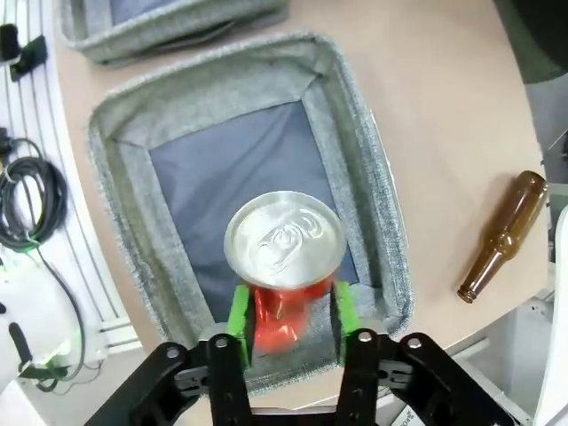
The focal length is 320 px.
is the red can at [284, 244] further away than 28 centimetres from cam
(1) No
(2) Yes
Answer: (1) No
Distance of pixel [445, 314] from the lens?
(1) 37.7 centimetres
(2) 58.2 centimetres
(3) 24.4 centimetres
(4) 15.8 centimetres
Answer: (1) 37.7 centimetres
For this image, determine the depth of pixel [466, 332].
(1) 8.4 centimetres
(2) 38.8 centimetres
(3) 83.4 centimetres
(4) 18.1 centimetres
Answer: (2) 38.8 centimetres
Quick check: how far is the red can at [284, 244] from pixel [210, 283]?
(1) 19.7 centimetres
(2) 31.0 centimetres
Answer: (1) 19.7 centimetres
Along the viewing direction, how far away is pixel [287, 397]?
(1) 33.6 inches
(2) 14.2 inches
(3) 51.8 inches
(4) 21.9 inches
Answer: (2) 14.2 inches
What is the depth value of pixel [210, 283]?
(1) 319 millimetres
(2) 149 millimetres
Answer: (1) 319 millimetres
